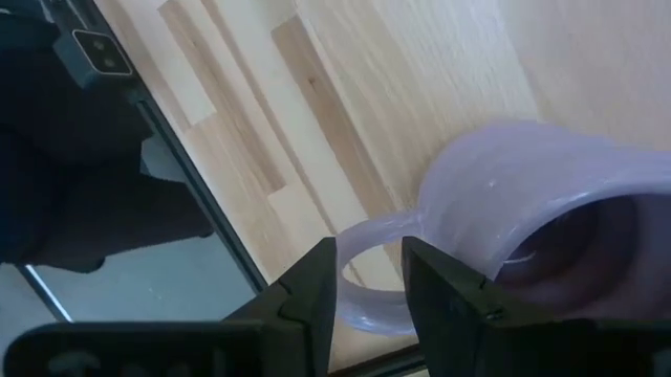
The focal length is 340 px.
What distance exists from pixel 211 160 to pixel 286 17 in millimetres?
163

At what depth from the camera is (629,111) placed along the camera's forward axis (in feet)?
0.546

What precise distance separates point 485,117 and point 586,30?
58 millimetres

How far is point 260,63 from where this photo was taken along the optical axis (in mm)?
328

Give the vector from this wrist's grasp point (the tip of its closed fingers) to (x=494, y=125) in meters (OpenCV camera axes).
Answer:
(0.070, -0.052, 0.064)

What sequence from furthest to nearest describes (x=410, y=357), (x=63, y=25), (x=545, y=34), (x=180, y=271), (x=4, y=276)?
1. (x=4, y=276)
2. (x=180, y=271)
3. (x=410, y=357)
4. (x=63, y=25)
5. (x=545, y=34)

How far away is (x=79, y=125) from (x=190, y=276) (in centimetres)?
82.2

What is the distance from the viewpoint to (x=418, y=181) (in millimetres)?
190

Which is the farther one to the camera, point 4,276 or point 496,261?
point 4,276

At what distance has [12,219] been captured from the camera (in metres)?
0.592

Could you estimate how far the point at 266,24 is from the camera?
318 millimetres

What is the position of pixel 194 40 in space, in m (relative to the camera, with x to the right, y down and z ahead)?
(-0.139, -0.147, 0.331)

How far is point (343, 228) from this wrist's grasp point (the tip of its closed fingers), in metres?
0.254

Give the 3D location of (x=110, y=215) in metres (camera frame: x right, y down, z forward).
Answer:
(-0.476, 0.052, 0.710)

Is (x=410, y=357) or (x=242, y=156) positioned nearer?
(x=242, y=156)

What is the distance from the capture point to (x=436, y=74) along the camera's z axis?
6.85 inches

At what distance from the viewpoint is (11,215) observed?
0.587m

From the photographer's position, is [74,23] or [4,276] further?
[4,276]

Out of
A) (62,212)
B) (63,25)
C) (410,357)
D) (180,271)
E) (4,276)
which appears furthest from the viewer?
(4,276)

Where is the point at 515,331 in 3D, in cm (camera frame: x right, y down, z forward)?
(2.6, 2.0, 4.9)

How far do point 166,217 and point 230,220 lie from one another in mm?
465

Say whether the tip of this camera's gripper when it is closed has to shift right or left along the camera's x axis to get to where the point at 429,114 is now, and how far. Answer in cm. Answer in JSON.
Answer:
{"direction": "right", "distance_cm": 3.9}

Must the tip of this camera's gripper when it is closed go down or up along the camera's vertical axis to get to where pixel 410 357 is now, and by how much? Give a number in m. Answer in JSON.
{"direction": "down", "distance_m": 0.173}

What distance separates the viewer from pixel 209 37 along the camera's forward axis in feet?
1.077

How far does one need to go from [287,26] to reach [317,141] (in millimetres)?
111

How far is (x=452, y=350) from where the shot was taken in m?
0.070

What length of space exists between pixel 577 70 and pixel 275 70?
248mm
